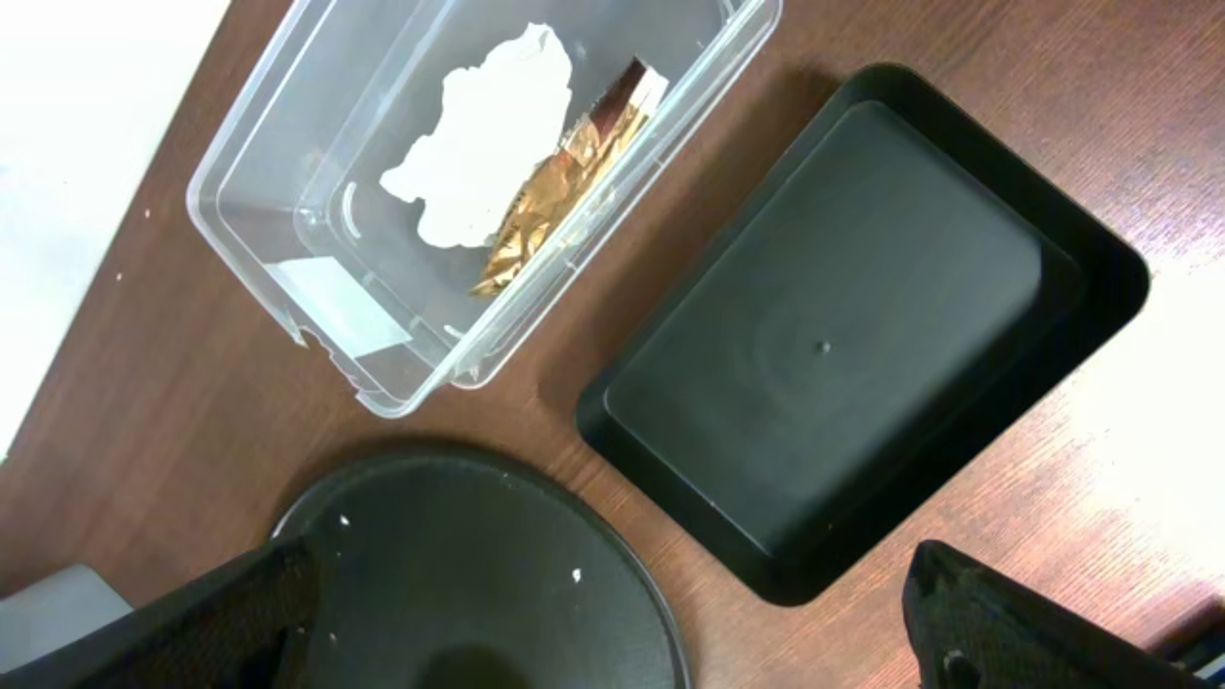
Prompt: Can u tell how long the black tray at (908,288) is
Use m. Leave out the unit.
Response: 0.282

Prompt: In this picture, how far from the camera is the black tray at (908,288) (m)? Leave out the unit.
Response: 0.364

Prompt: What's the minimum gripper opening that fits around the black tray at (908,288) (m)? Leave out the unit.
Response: 0.193

